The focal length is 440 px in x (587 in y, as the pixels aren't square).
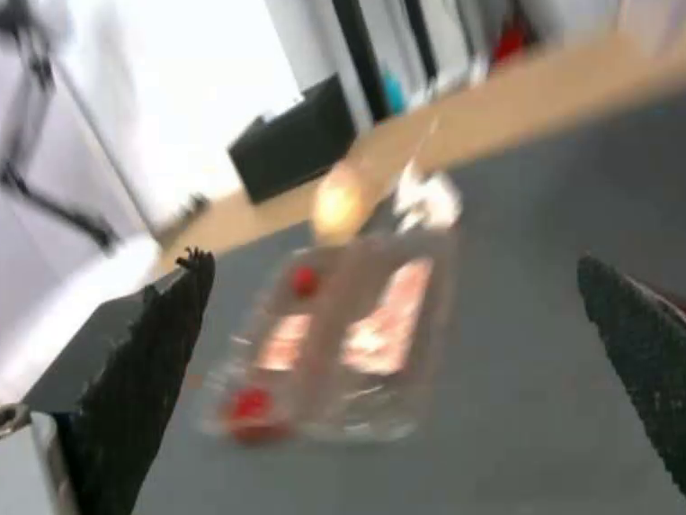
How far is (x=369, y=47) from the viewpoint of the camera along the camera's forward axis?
93.7cm

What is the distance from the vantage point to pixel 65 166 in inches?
43.63

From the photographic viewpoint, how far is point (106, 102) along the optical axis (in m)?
1.04

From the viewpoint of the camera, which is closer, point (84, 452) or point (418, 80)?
point (84, 452)

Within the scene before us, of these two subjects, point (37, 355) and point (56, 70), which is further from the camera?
point (56, 70)

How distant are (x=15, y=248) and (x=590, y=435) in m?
1.41

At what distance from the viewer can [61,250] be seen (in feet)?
4.12

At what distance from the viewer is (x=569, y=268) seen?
34.1 cm

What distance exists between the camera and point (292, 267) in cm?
57.7

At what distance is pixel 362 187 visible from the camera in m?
0.55

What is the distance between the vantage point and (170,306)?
10.2cm

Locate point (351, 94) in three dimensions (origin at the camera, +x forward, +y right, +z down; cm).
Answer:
(102.6, 2.2, -28.5)

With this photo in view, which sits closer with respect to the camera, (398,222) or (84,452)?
(84,452)

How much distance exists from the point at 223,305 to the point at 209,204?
48.2 centimetres

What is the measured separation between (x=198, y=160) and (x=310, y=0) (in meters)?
0.37

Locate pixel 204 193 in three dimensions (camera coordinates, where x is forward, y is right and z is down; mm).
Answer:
(1063, -330, -116)

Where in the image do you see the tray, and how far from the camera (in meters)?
(343,338), 0.420 meters

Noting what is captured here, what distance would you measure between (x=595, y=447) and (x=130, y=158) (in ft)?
3.64
